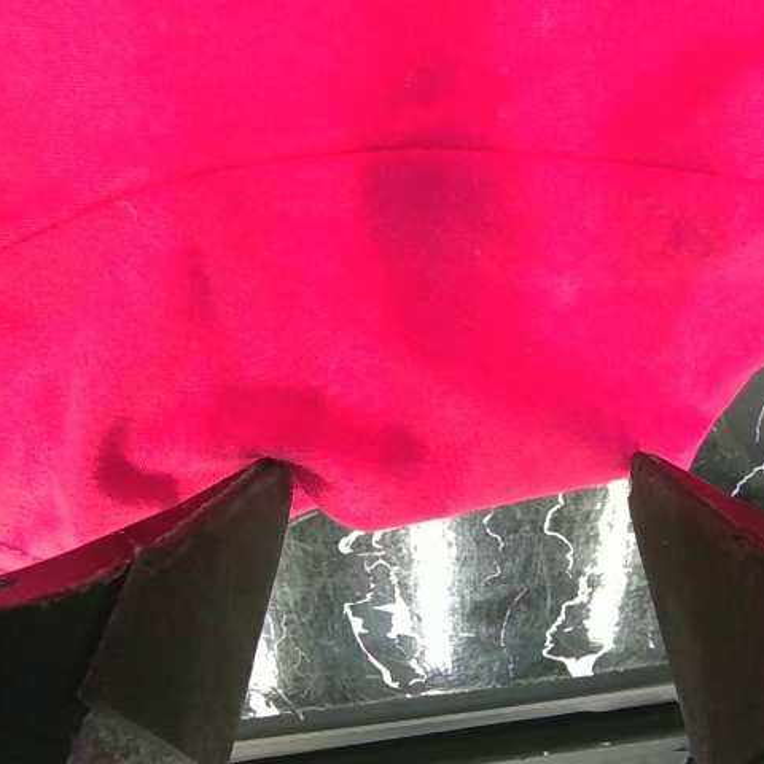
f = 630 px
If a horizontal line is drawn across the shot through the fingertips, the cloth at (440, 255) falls above it.
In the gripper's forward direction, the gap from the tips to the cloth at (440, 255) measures 1.9 cm.
